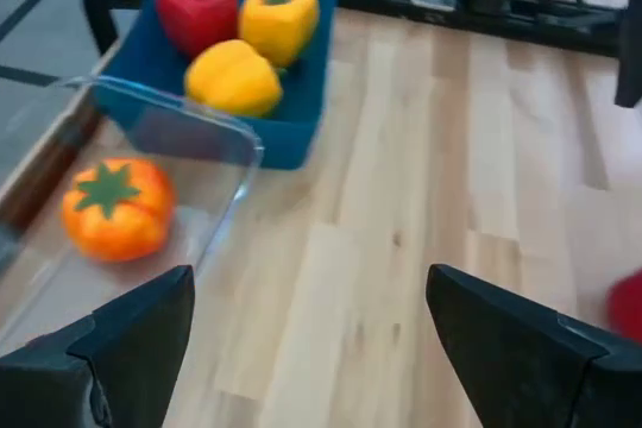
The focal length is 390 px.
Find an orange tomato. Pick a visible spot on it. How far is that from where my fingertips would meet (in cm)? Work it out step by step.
Where the fingertips would meet: pixel (311, 285), depth ≈ 11.0 cm
Orange tomato: pixel (118, 208), depth ≈ 25.7 cm
Ahead = object depth - fingertip depth = 25.7 - 11.0 = 14.7 cm
Right of the fingertips ≈ -11.6 cm
Down from the fingertips ≈ -2.5 cm
Straight-line distance = sqrt(ahead^2 + right^2 + down^2) = sqrt(14.7^2 + (-11.6)^2 + (-2.5)^2) = 18.9 cm
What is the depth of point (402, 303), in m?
0.294
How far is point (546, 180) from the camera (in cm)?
36.1
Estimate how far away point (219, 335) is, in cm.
27.8
